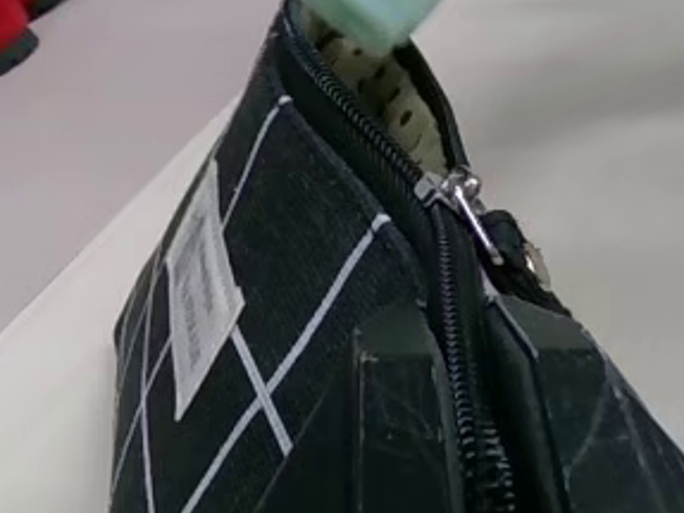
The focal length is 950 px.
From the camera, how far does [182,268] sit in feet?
0.634

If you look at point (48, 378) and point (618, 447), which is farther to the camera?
point (48, 378)

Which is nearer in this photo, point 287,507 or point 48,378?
point 287,507

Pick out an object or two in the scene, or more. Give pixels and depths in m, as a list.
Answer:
- zipper slider (458, 204): 0.117 m

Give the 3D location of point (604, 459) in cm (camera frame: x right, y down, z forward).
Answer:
(1.9, 1.5, 6.8)

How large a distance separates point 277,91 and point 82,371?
0.155m

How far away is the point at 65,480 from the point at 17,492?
0.014 m

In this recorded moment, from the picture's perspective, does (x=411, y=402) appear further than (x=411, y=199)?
No

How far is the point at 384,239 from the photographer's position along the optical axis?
12.0 centimetres

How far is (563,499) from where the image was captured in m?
0.065

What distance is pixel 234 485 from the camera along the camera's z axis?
0.440 feet

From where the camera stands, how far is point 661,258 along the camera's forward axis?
227 mm

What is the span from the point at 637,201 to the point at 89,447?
161 millimetres

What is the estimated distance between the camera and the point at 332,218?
134mm

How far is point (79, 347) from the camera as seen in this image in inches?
11.60

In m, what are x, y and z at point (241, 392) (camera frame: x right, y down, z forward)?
(-0.015, 0.021, 0.143)

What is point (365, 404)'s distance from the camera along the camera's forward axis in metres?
0.072

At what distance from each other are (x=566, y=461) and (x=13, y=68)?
1.764 feet
